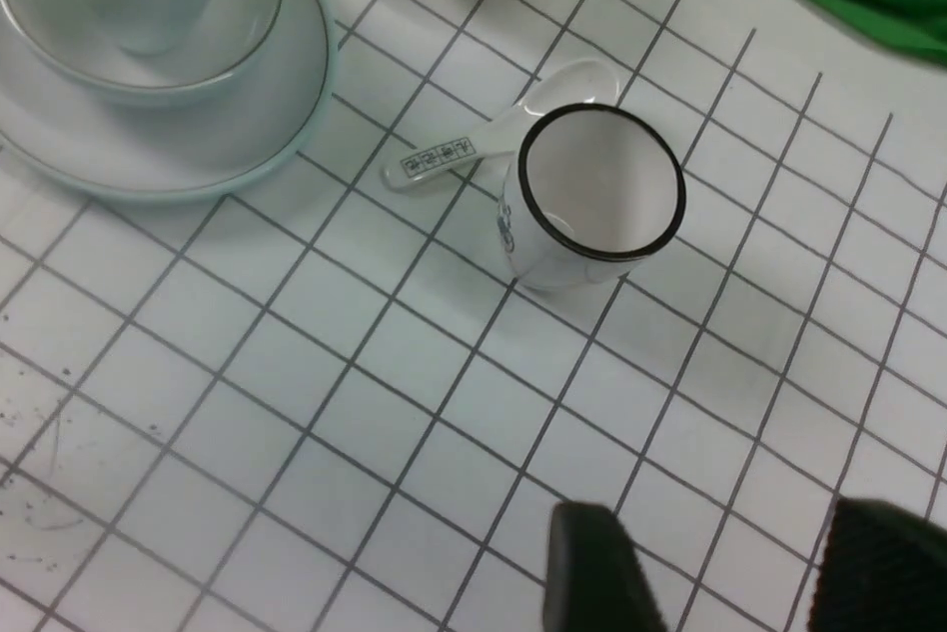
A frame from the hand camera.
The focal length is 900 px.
breadth of the cup near <596, 192> (mm) ... 85
the cup near <596, 192> distance to camera (mm) ... 442
depth of the plate near <130, 154> (mm) ... 432
